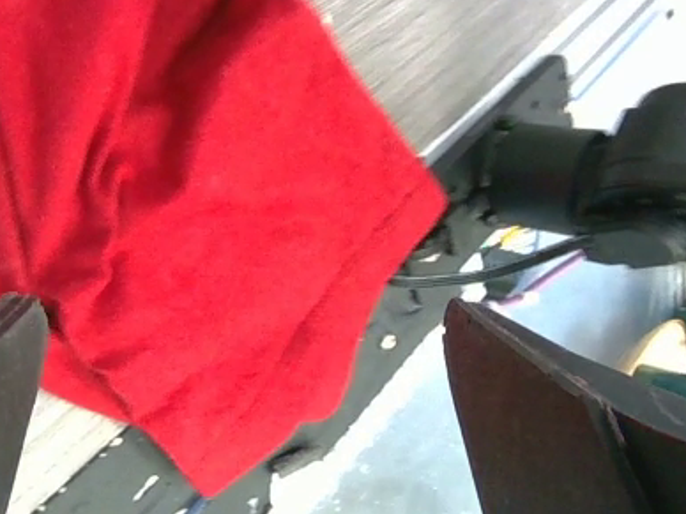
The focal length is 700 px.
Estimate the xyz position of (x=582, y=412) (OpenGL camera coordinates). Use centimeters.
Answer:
(3.0, -2.0, -9.3)

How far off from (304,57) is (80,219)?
0.118m

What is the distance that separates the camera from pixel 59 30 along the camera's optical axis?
206mm

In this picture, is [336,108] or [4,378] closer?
[4,378]

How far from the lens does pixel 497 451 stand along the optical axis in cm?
12.3

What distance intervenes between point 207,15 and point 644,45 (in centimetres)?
46.5

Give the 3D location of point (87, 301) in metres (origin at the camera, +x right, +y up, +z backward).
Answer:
(-0.087, -0.015, -0.228)

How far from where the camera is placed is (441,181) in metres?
0.397

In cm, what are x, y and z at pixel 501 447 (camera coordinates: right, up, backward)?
(2.6, -3.2, -12.1)

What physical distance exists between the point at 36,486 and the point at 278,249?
0.442 feet

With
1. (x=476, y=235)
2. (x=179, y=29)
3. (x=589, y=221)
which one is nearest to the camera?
(x=179, y=29)

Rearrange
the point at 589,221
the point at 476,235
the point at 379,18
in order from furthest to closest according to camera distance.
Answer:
the point at 476,235 → the point at 589,221 → the point at 379,18

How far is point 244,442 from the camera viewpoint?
30.2 centimetres

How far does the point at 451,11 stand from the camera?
38.6 centimetres

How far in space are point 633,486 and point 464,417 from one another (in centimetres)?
6.1

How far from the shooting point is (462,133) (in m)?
0.420

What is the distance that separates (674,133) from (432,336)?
0.173 metres

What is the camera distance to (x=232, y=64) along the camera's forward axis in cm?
24.8

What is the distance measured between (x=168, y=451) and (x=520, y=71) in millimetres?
325

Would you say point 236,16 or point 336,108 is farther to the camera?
point 336,108

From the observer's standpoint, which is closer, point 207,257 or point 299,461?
point 207,257

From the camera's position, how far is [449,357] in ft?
0.496

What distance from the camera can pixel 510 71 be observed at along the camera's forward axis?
0.446 meters
